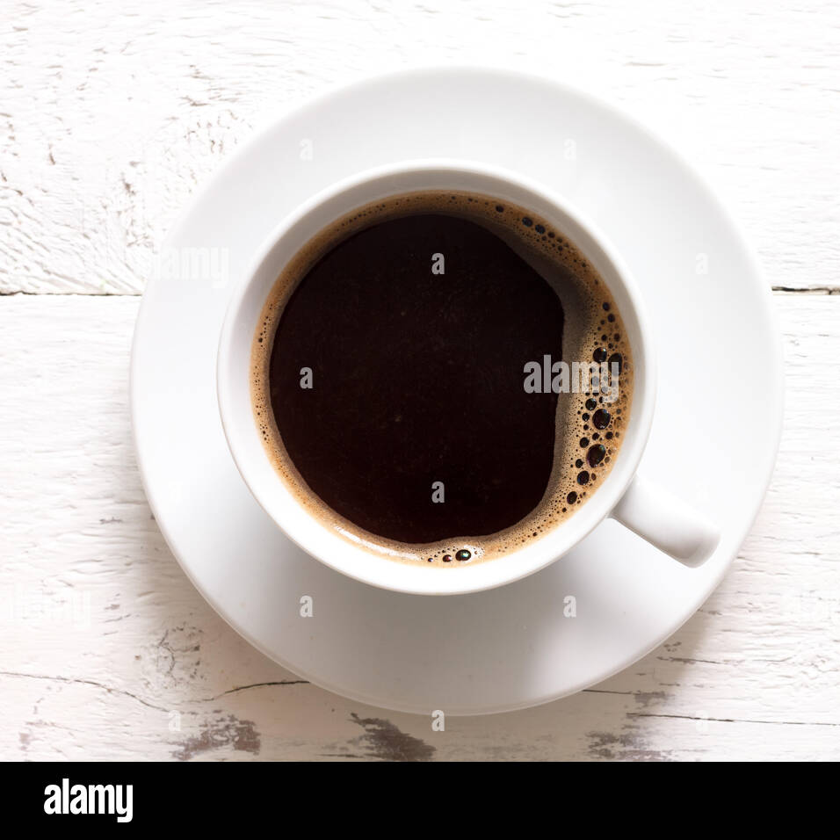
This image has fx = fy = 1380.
Prompt: Determine whether the spot at pixel (798,157) is positioned farther from the camera than the cup handle. Answer yes or no.
Response: Yes

Prompt: Camera-to-white coffee cup range? (Unit: cm)
Response: 28.4 cm

Prompt: What's the camera depth reading for the white ceramic saucer? (Unit: cm)
Response: 31.1 cm

Prompt: depth of the black coffee
(Unit: cm)
Response: 30.3 cm

Prompt: Could you estimate how far the spot at pixel (502,483) is from the camera? (Unit: cm)
Response: 30.7 cm

Prompt: Can you tell how far the spot at pixel (771,708) is from the camera? (Unit: cm)
Response: 34.1 cm

Prompt: How far do you reckon the white ceramic saucer located at (611,558) is from the black coffee located at (444,375)? (Unit: cm)
Response: 5.6 cm

